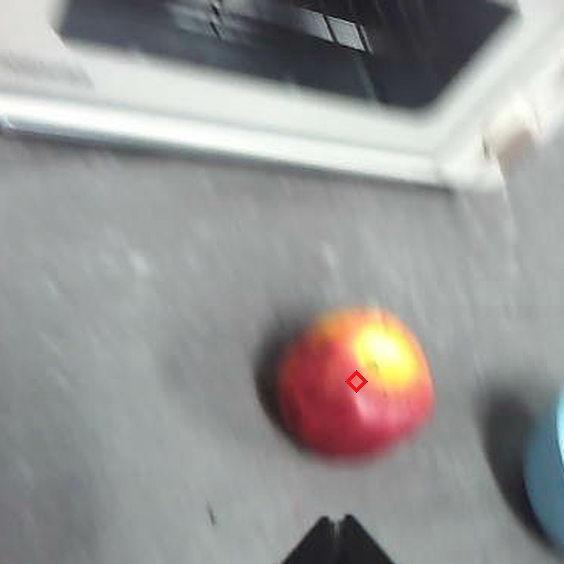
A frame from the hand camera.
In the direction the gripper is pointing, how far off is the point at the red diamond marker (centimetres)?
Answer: Roughly 19.4 cm ahead of the tips.
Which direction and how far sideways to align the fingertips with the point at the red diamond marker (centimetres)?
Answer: Something like 0.7 cm to the right.
